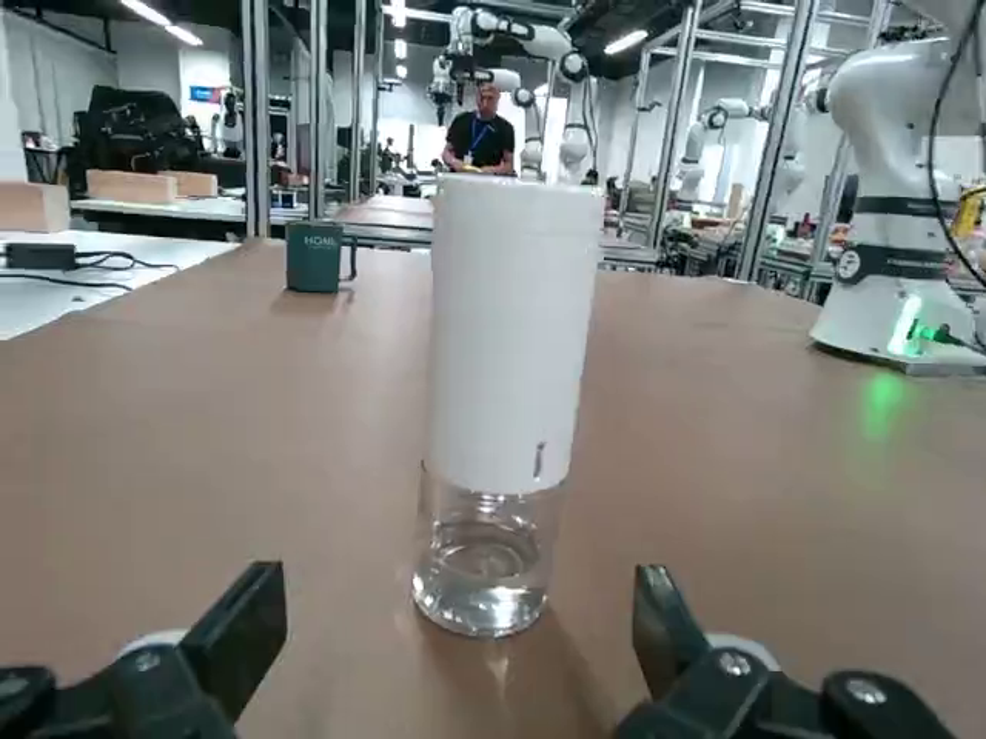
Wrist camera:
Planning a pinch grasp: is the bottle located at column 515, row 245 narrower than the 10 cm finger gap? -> yes
